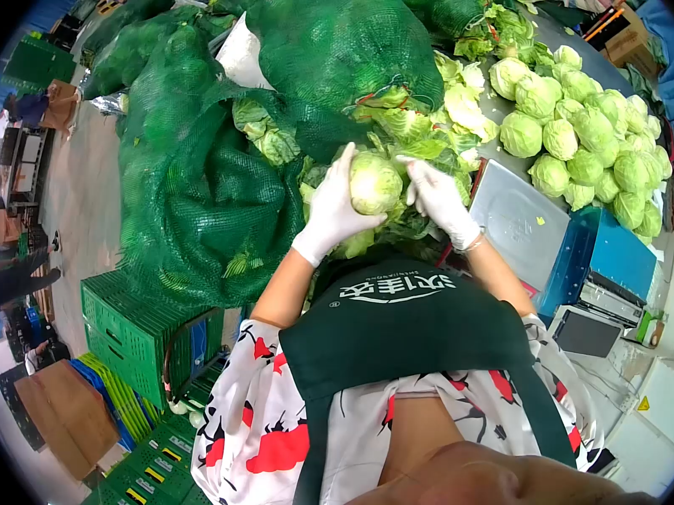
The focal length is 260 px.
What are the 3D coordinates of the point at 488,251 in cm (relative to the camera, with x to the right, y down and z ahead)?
(22.8, -0.2, 34.4)

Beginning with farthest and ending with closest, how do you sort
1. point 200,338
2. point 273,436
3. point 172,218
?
point 200,338
point 172,218
point 273,436

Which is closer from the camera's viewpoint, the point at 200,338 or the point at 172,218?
the point at 172,218

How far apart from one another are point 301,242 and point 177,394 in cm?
96.6

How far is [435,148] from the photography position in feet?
1.319

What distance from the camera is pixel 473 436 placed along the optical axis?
141mm

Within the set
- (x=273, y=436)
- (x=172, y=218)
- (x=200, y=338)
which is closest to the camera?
(x=273, y=436)

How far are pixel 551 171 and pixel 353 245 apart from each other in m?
0.557

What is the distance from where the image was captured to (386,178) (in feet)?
1.218

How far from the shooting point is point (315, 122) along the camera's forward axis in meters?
0.442

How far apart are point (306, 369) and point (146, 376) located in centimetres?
97.8

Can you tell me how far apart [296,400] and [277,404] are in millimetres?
18

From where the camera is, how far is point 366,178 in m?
0.374

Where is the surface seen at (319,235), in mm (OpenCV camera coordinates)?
(-26, -25, 381)

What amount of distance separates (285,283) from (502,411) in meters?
0.322

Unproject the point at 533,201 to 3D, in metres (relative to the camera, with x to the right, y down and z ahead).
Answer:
(0.467, -0.122, 0.478)

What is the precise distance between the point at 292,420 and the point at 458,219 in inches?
13.08

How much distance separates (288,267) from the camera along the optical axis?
38.7cm

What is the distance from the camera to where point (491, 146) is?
0.579 m

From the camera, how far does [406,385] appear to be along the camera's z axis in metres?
0.187

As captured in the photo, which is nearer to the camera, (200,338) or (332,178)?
(332,178)

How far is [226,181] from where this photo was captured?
49.4 centimetres

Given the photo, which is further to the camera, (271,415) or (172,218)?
(172,218)
